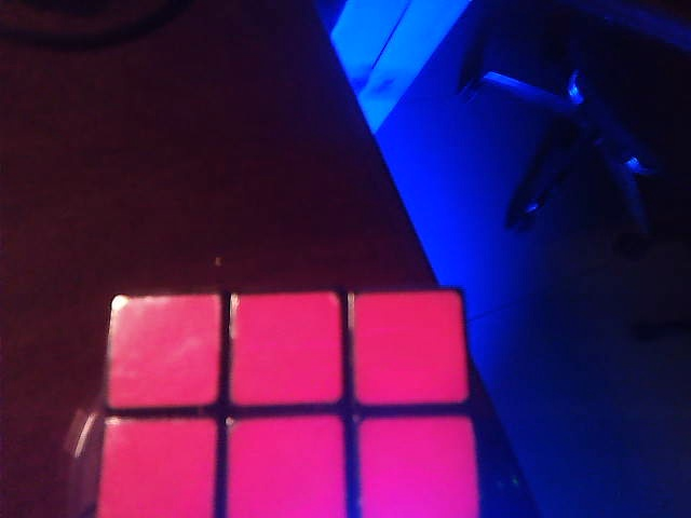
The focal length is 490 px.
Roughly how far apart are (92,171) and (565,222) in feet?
4.564

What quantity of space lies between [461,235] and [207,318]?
124.4 cm

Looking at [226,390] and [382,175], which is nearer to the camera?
[226,390]

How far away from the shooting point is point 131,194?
0.210 metres

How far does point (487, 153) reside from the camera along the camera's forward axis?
4.420 ft

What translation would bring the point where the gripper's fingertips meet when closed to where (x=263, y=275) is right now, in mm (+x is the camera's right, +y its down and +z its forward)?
(-32, -31, 126)

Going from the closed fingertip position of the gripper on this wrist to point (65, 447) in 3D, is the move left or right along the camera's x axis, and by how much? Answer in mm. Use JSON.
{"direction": "left", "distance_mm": 93}

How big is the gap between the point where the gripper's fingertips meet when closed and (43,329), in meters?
0.138

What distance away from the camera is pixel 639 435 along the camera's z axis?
1.259 meters

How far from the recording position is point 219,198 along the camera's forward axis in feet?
0.737

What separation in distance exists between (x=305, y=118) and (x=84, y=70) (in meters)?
0.102

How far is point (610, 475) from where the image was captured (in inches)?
48.58

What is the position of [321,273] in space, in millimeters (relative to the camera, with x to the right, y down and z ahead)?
(-16, 6, 233)

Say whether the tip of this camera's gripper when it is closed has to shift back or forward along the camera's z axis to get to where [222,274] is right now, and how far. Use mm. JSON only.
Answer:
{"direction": "forward", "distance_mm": 119}

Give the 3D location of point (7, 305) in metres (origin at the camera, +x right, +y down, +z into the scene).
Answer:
(-0.127, 0.017, 0.180)

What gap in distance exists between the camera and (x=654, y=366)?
50.68 inches

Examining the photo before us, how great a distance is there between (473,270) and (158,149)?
113.4cm

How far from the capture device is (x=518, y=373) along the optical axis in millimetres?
1247

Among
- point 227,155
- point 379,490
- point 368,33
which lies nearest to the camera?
point 379,490

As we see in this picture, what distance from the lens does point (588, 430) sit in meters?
1.262

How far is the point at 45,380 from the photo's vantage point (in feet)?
0.583

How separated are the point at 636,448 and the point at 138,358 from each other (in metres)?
1.474

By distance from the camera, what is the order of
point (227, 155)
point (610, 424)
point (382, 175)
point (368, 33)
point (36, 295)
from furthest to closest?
1. point (610, 424)
2. point (368, 33)
3. point (382, 175)
4. point (227, 155)
5. point (36, 295)

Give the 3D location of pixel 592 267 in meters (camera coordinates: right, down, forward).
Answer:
(0.681, 0.019, 1.411)

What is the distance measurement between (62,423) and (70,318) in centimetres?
3.8

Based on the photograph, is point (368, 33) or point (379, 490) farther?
point (368, 33)

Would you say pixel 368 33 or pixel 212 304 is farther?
pixel 368 33
